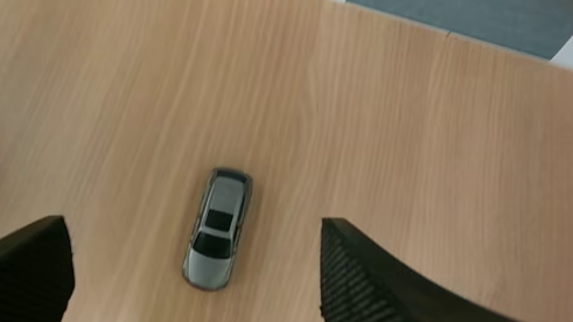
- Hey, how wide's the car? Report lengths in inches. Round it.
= 1
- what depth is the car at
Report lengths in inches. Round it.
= 10
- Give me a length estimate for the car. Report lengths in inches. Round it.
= 3
